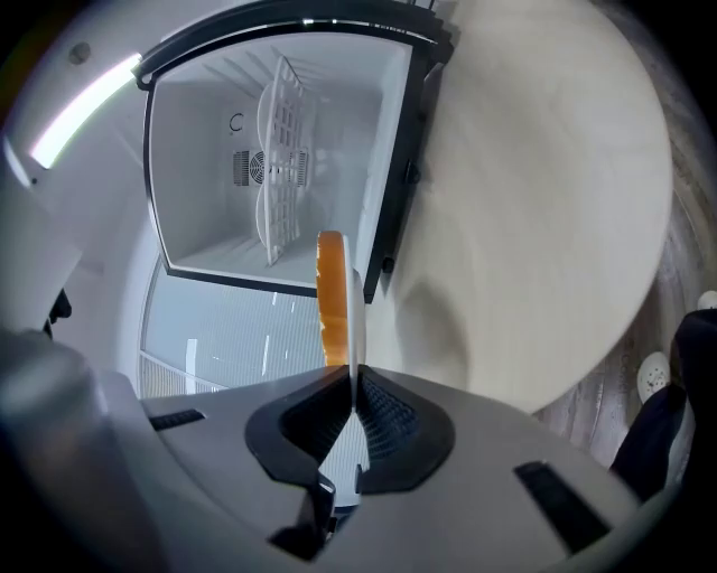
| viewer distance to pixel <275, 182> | 25cm |
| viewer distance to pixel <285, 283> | 28cm |
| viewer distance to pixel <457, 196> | 13cm |
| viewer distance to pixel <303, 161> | 34cm |
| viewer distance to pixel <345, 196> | 39cm |
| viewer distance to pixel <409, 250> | 23cm |
